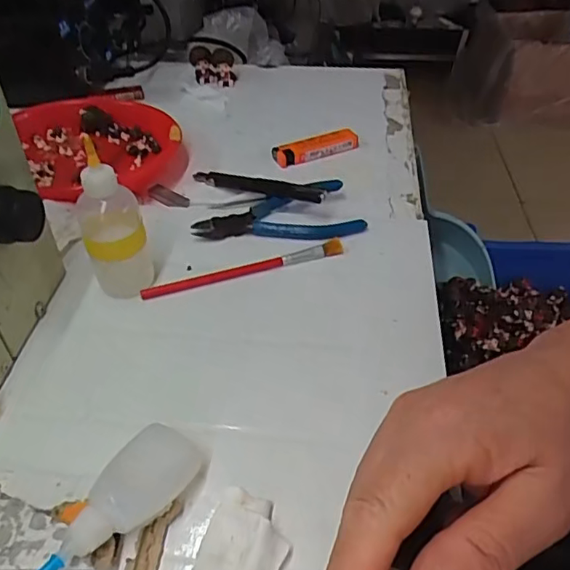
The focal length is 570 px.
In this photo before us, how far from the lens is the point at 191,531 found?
0.27 m

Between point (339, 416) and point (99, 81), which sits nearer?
point (339, 416)

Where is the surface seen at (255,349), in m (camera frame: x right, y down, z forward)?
(-0.018, 0.040, 0.351)

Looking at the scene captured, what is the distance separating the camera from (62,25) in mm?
537

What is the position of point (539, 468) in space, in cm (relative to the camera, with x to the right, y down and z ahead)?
(8.5, 6.2, 19.1)

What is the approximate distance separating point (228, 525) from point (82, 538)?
65 mm

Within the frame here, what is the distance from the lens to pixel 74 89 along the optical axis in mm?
569

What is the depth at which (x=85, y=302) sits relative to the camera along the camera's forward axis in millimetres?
372

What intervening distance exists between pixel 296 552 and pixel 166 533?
61mm

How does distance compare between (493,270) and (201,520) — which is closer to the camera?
(201,520)

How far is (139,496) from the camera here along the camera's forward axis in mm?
255

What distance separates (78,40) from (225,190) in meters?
0.25

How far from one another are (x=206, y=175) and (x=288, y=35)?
404 mm

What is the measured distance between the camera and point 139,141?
0.53 metres

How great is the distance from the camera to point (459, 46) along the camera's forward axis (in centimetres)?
189.2

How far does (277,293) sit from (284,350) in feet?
0.15

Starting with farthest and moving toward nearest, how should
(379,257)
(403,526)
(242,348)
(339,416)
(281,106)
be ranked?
(281,106)
(379,257)
(242,348)
(339,416)
(403,526)

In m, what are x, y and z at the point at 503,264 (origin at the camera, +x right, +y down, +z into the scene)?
(0.336, -0.032, 0.875)

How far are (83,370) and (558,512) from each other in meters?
0.26

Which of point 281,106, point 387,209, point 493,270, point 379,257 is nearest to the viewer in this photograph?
point 379,257

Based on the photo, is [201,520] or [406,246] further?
[406,246]

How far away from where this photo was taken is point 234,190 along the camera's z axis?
469mm

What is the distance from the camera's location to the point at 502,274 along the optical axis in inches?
34.92
